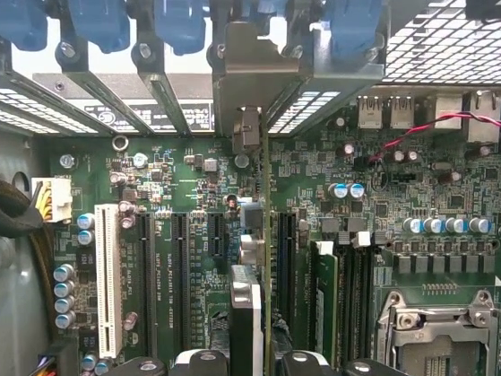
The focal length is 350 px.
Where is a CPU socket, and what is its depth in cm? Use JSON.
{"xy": [437, 345], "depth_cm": 21.4}
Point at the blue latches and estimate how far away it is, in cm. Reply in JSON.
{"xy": [101, 21], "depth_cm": 8.1}
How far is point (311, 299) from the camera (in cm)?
20.9
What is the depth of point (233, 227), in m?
0.207
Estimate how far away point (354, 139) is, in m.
0.200
